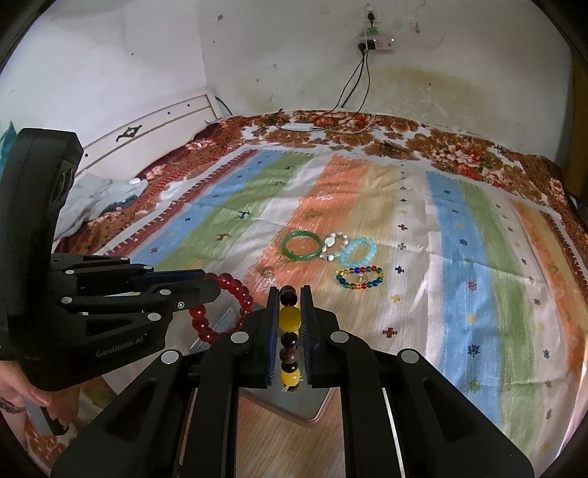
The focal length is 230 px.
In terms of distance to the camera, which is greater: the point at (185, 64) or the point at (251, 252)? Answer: My answer is the point at (185, 64).
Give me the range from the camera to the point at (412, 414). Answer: The point at (412, 414) sits about 4.0 centimetres away.
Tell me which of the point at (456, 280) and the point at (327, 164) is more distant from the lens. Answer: The point at (327, 164) is further.
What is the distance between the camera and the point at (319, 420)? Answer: About 18.2 centimetres.
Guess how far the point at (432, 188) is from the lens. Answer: Roughly 53.4 centimetres from the viewpoint.
